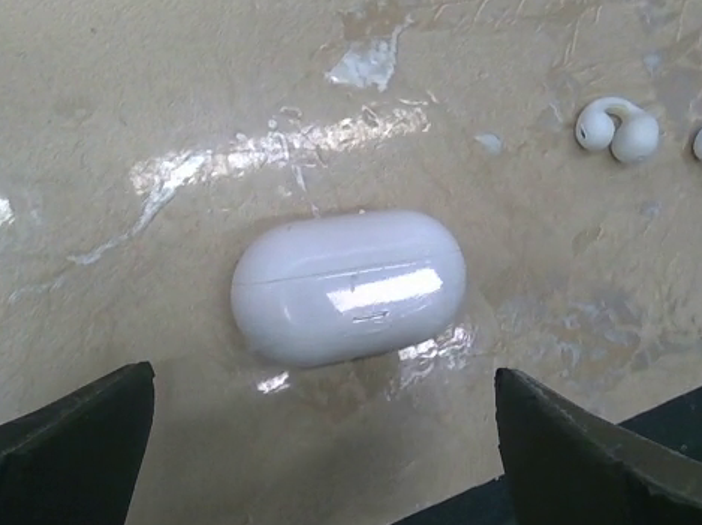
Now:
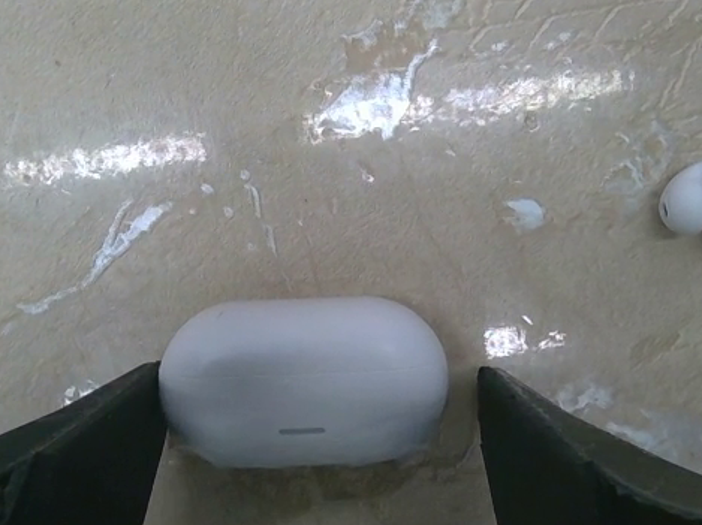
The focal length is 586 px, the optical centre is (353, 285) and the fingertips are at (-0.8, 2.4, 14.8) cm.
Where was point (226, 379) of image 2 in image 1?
[304, 280]
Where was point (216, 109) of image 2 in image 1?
[243, 69]
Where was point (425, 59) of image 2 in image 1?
[403, 28]
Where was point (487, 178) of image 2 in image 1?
[458, 119]
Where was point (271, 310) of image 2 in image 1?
[329, 223]
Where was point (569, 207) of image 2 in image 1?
[517, 138]
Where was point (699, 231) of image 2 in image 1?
[605, 148]
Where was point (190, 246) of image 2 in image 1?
[231, 188]
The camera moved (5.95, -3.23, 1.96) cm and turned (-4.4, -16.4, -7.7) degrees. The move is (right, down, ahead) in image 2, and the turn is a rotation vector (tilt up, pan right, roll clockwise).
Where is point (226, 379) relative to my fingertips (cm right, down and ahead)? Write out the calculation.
In image 1: (304, 280)
Lens distortion: small
Corrected for the turn = (304, 280) rotated by (4.4, 16.4, 7.7) degrees = (477, 239)
Disparity in x = 477 - 226 = 251 px
Pixels from centre = 477 - 353 = 124 px
Depth = (focal length * move right - pixels from centre * move ahead) / disparity = (586 * 5.95 - 124 * 1.96) / 251 = (3486.7 - 243.04) / 251 = 3243.66 / 251 = 12.9 cm
Right of the camera = (x - centre x) * depth / focal length = (226 - 353) * 12.9 / 586 = -2.8 cm
Down from the camera = (y - centre y) * depth / focal length = (379 - 285) * 12.9 / 586 = 2.1 cm
From the fingertips = (right, down, depth) - fingertips = (-2.8, 2.1, 12.9) - (-0.8, 2.4, 14.8) = (-2.0, -0.3, -1.9) cm
Between the fingers? maybe
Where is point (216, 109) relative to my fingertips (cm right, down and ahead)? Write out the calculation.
In image 1: (243, 69)
Lens distortion: small
Corrected for the turn = (243, 69) rotated by (4.4, 16.4, 7.7) degrees = (445, 16)
Disparity in x = 445 - 216 = 229 px
Pixels from centre = 445 - 353 = 92 px
Depth = (focal length * move right - pixels from centre * move ahead) / disparity = (586 * 5.95 - 92 * 1.96) / 229 = (3486.7 - 180.32) / 229 = 3306.38 / 229 = 14.4 cm
Right of the camera = (x - centre x) * depth / focal length = (216 - 353) * 14.4 / 586 = -3.4 cm
Down from the camera = (y - centre y) * depth / focal length = (109 - 285) * 14.4 / 586 = -4.3 cm
From the fingertips = (right, down, depth) - fingertips = (-3.4, -4.3, 14.4) - (-0.8, 2.4, 14.8) = (-2.6, -6.7, -0.4) cm
Between the fingers? no
